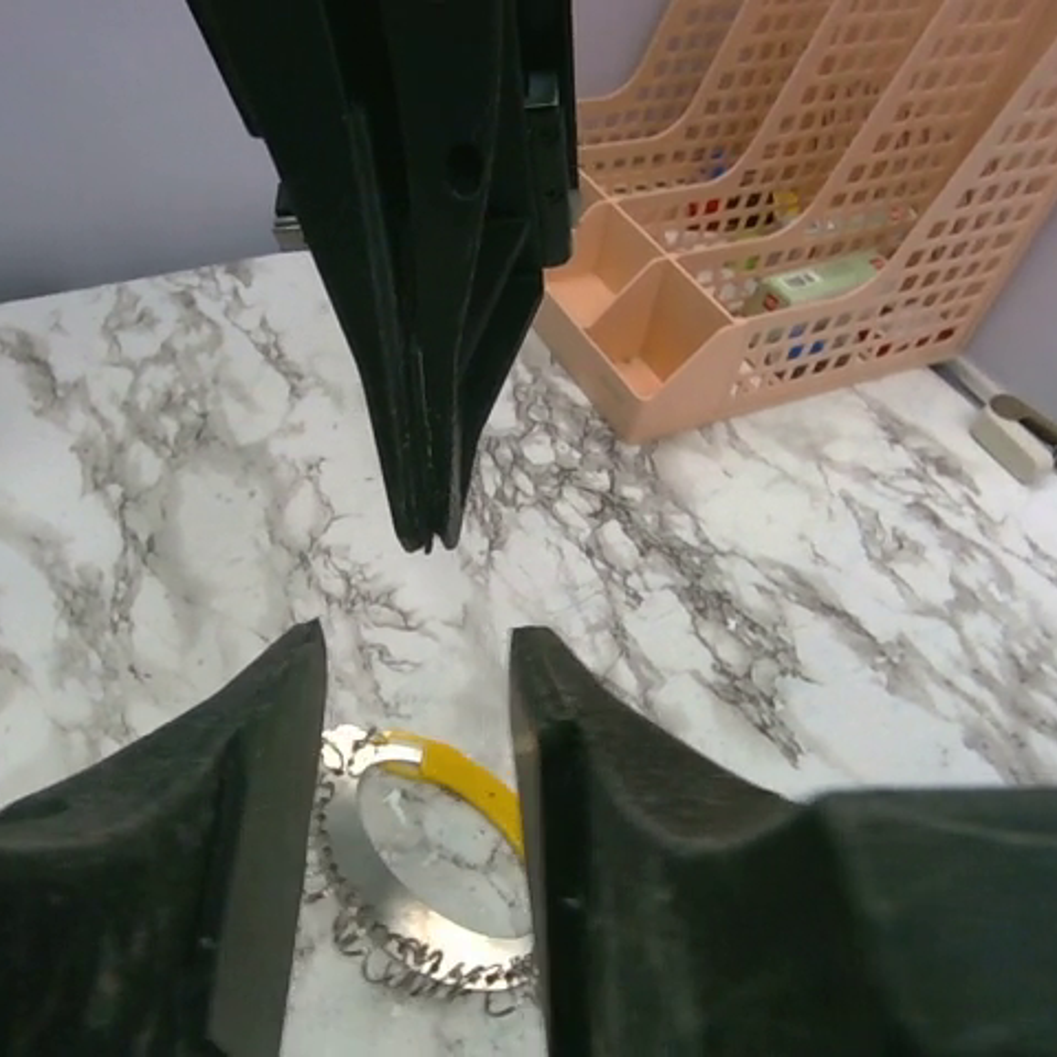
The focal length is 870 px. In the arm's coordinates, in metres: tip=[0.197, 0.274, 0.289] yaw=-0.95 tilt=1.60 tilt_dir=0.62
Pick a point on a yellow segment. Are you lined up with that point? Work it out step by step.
Yellow segment: at (445, 769)
Where the gripper would land if lowered straight down: (390, 1021)
Gap right in the image ~ 0.024 m
Gap up in the image ~ 0.112 m
Image right, in the arm's axes = (cos(yaw), sin(yaw)) = (cos(-0.95), sin(-0.95)) = (0.582, -0.813)
Image up, in the arm's axes = (-sin(yaw), cos(yaw)) = (0.813, 0.582)
Move = gap right * image right + gap up * image up = 0.024 * (0.582, -0.813) + 0.112 * (0.813, 0.582) = (0.105, 0.046) m
Goal = tip + move = (0.197, 0.274) + (0.105, 0.046) = (0.302, 0.320) m
Distance to move = sqrt(0.105**2 + 0.046**2) = 0.115 m
Lined up (within 0.02 m)? 0.115 >= 0.02, so no
